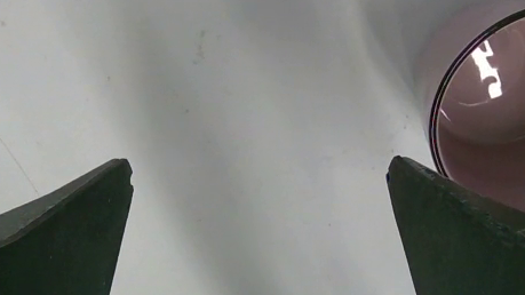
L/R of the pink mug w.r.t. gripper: Right
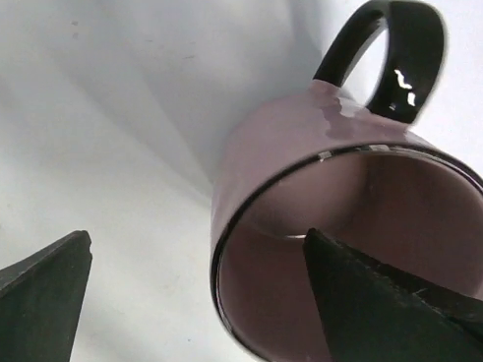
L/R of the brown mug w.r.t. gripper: Right
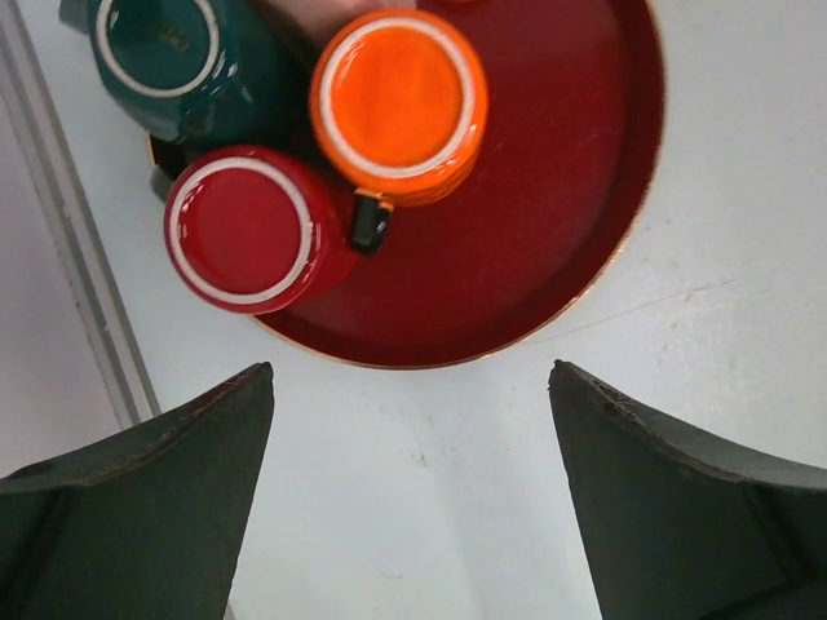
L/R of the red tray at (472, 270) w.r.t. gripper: Right
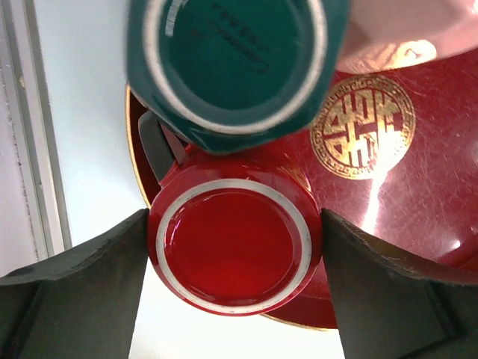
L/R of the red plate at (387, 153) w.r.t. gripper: Right
